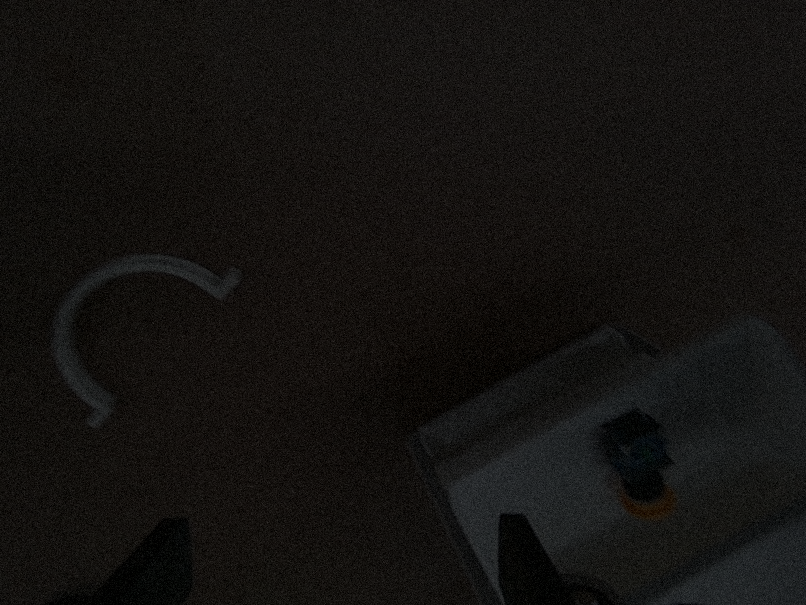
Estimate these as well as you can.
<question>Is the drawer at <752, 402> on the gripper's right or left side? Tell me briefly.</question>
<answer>Confirmed: right.</answer>
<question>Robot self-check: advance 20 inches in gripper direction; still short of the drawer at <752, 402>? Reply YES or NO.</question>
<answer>NO</answer>
